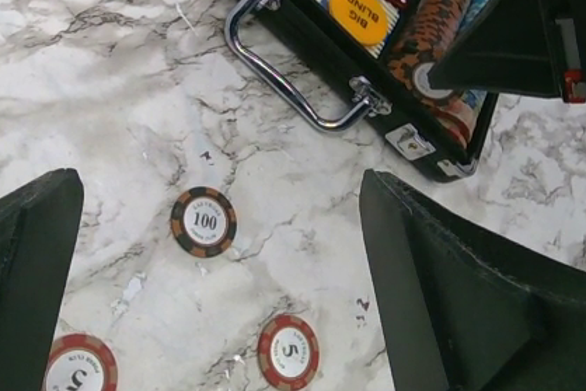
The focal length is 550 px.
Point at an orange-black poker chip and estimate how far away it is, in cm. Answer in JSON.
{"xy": [203, 216], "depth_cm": 31.0}
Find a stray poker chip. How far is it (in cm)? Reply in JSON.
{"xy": [288, 342], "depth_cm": 30.8}
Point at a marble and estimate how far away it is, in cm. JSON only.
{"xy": [2, 27], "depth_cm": 29.4}
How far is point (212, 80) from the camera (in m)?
0.350
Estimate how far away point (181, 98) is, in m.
0.334
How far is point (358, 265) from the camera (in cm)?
35.5
